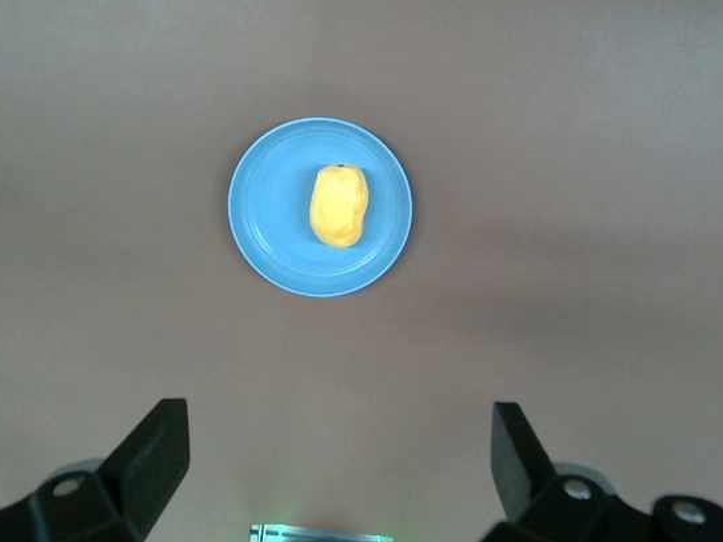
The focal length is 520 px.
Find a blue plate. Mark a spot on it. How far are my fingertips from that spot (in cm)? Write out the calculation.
Where the fingertips would meet: pixel (345, 413), depth ~ 16.4 cm
Blue plate: pixel (274, 179), depth ~ 57.2 cm
Ahead = object depth - fingertip depth = 57.2 - 16.4 = 40.8 cm
Right of the fingertips ~ -10.6 cm
Down from the fingertips ~ -11.0 cm
Distance = sqrt(ahead**2 + right**2 + down**2) = sqrt(40.8**2 + (-10.6)**2 + (-11.0)**2) = 43.6 cm
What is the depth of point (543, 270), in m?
0.611
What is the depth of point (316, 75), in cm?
55.3
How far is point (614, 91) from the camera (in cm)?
56.2
